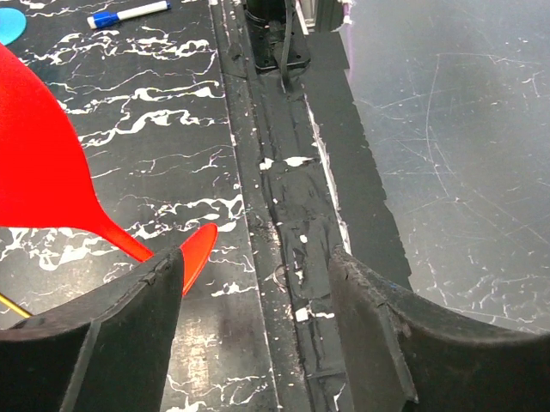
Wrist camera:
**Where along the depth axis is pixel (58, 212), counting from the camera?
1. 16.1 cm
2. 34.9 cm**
1. 16.1 cm

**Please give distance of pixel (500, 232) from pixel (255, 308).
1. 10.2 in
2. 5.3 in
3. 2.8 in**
1. 10.2 in

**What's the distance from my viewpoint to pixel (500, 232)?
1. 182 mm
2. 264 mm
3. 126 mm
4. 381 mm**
4. 381 mm

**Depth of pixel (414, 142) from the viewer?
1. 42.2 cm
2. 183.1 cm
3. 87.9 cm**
1. 42.2 cm

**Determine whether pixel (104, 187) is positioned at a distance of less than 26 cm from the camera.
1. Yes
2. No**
2. No

